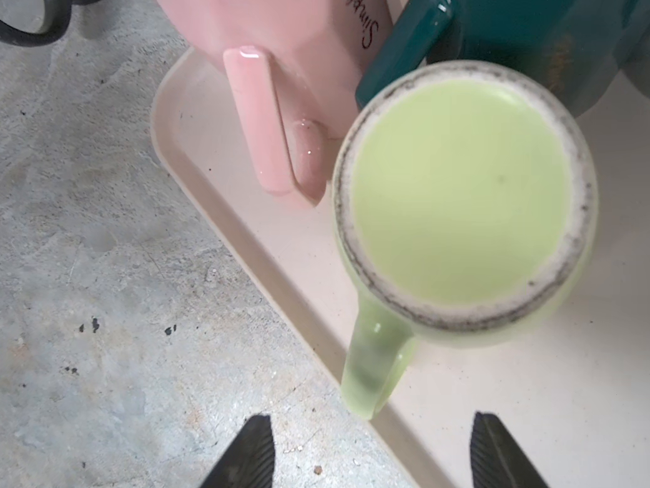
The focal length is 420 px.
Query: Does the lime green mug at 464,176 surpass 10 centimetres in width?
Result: No.
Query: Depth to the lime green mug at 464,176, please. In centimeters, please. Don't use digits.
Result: Nine centimetres.
